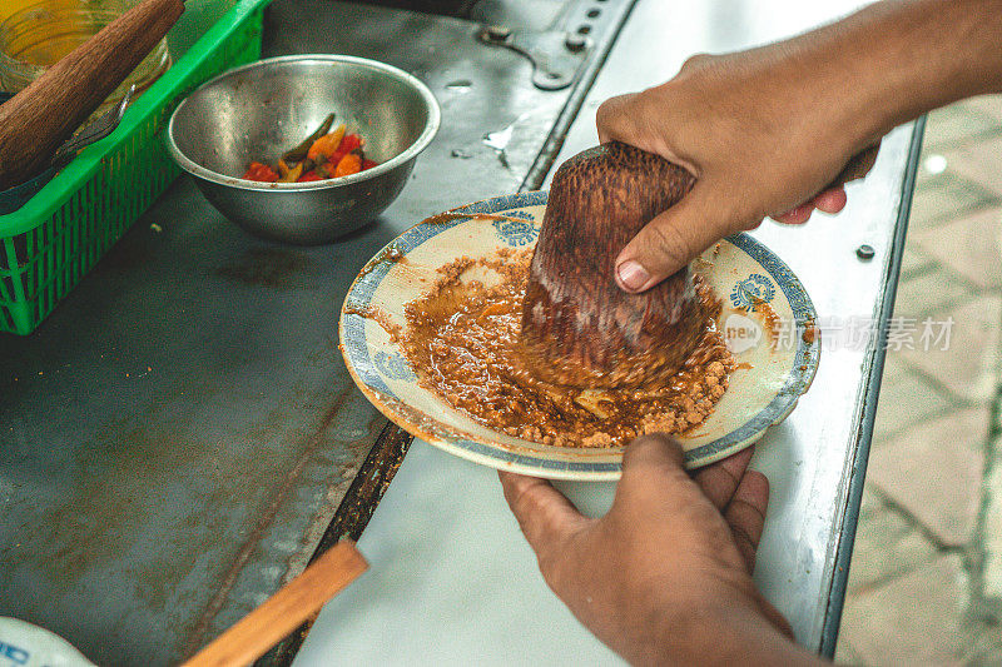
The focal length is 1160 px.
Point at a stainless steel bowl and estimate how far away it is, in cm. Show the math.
Pixel: (284, 123)
Edges: (172, 155), (437, 125)
Span in pixels = √((437 - 172)² + (155 - 125)²) = 267 px
Physical span ≈ 15.6 cm
Depth = focal length × physical span / span in pixels = 1160 × 15.6 / 267 = 67.8 cm
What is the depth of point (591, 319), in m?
0.550
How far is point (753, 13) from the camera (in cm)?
89.2
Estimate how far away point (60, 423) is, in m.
0.540
